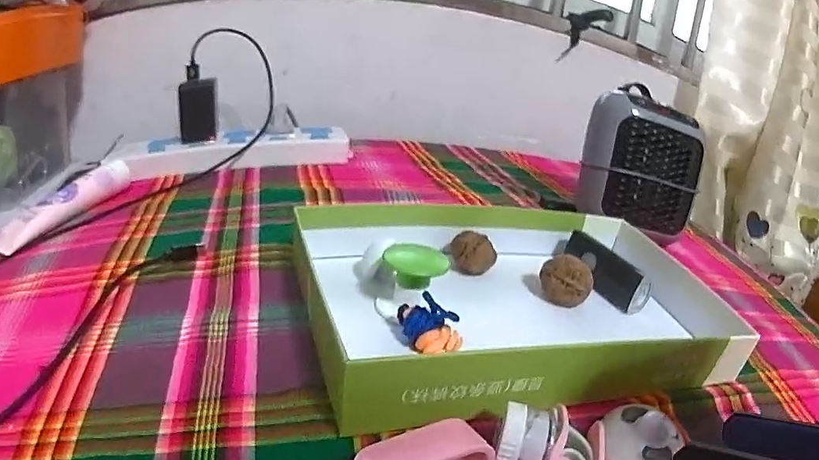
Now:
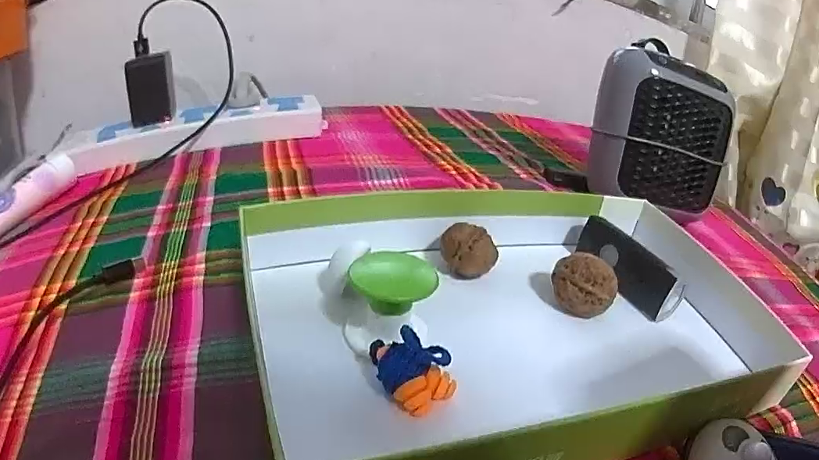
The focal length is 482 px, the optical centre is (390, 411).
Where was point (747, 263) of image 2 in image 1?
[719, 278]
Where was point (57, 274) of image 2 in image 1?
[124, 254]
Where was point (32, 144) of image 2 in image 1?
[77, 152]
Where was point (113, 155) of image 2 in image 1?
[164, 165]
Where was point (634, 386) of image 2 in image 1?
hidden
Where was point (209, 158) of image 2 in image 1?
[251, 175]
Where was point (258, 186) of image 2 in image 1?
[297, 199]
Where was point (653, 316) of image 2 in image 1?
[625, 309]
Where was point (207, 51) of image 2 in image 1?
[248, 82]
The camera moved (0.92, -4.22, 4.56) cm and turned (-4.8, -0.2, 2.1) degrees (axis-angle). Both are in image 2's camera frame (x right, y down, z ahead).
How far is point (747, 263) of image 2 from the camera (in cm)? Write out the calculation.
Match in image 1: (719, 278)
Lens distortion: too large to triangulate
Depth by eye ≈ 30.1 cm
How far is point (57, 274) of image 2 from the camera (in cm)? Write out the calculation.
Match in image 1: (124, 254)
Lens distortion: too large to triangulate
Depth by eye ≈ 21.3 cm
